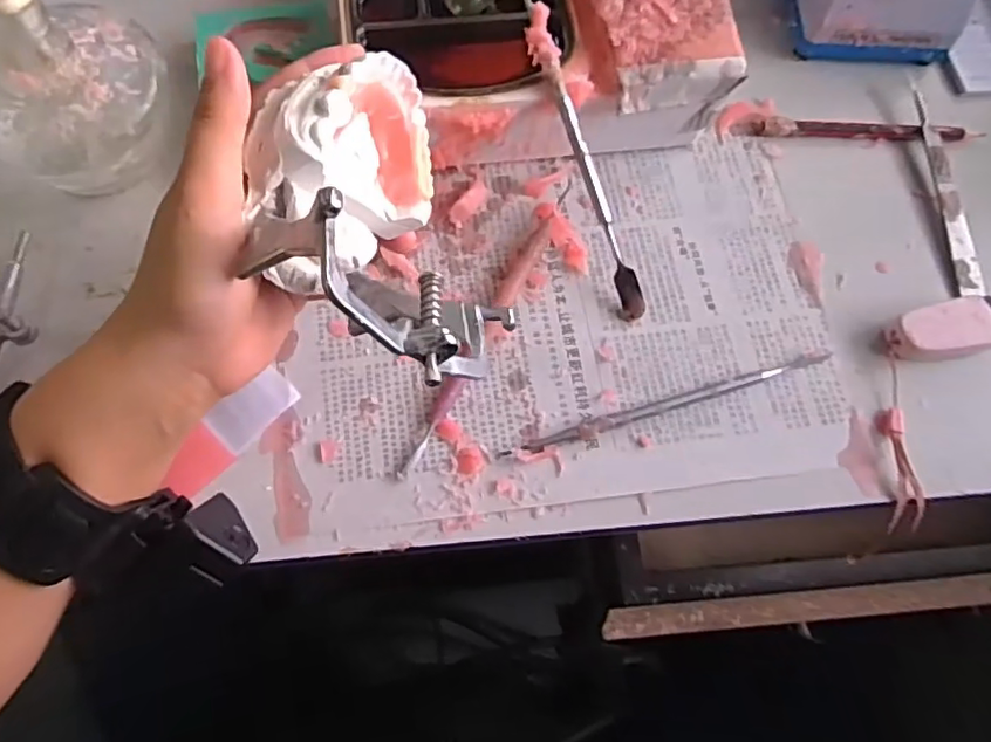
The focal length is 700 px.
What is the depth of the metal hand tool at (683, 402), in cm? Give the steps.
Opposite edges: (498, 457), (825, 353)
True span parallel to the image plane ≈ 16.1 cm
Span in the image = sqrt((825 - 498)^2 + (457 - 353)^2) = 343 px
Depth = focal length * true span / span in the image = 700 * 16.1 / 343 = 32.9 cm
